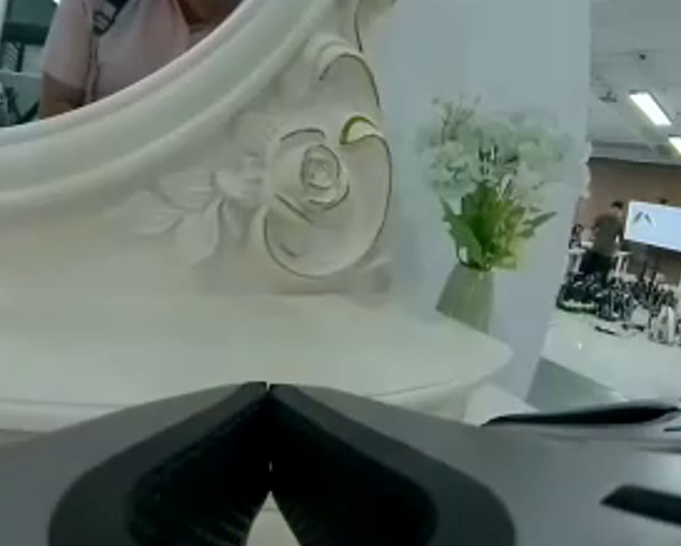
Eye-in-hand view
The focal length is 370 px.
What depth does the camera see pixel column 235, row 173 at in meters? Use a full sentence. The z-distance from the camera to pixel column 235, row 173 is 0.243m.
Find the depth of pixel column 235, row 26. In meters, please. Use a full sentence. In camera coordinates, pixel column 235, row 26 has a depth of 0.195m.
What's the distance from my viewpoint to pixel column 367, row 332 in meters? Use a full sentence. From the viewpoint of this photo, pixel column 367, row 332 is 0.260m away.
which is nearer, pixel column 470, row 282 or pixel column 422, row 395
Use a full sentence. Of pixel column 470, row 282 and pixel column 422, row 395, nearest the camera position is pixel column 422, row 395.
